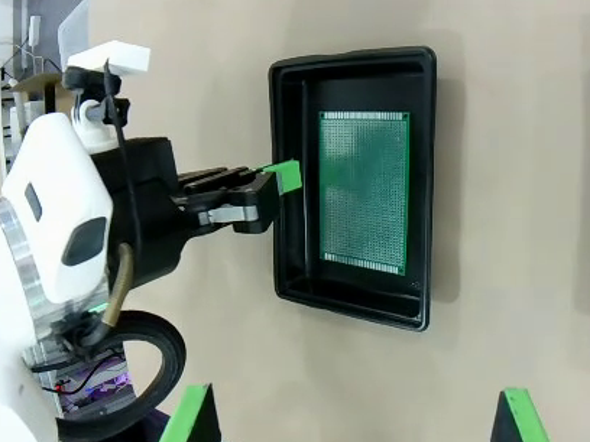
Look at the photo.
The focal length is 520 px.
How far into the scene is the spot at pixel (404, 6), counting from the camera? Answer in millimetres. 339 millimetres
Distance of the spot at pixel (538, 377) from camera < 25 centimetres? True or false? False
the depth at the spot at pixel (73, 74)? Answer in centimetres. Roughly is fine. 27 centimetres
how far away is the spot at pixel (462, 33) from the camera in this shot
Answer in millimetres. 316 millimetres
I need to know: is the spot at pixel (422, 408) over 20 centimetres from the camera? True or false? True
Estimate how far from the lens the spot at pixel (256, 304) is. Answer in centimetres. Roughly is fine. 49 centimetres
